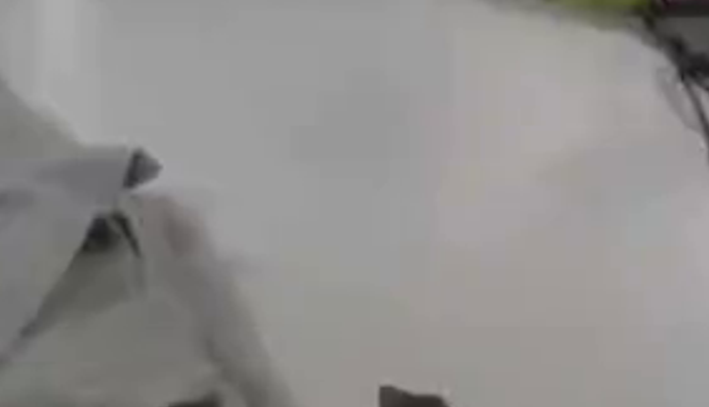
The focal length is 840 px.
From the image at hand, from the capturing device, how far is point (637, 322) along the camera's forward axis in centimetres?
40.4

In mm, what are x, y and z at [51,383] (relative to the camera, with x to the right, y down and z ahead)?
(-113, 67, 298)

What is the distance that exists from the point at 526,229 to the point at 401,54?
0.224 m

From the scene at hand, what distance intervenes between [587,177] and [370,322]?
0.214 m

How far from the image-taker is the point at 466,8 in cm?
73.9

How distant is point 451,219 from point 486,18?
329mm

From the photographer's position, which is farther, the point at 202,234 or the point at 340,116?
the point at 340,116

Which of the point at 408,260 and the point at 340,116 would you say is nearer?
the point at 408,260

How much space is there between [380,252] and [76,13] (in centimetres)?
31.6

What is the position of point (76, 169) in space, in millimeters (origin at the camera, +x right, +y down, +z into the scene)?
(-136, -17, 399)

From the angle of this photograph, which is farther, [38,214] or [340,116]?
[340,116]

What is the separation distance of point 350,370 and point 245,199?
12.7 centimetres

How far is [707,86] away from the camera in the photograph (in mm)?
672

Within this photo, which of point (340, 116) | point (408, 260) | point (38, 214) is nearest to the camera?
point (38, 214)

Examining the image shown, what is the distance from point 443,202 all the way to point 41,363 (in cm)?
23.9

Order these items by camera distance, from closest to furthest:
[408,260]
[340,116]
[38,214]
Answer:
[38,214] < [408,260] < [340,116]

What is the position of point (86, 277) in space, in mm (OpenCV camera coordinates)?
(-115, 32, 349)

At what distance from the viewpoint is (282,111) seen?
52.1cm

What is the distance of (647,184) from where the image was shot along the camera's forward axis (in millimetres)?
524

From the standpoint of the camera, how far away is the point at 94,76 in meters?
0.514

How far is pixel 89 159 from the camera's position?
40.8 cm

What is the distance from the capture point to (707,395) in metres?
0.369

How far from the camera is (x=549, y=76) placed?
0.643 metres
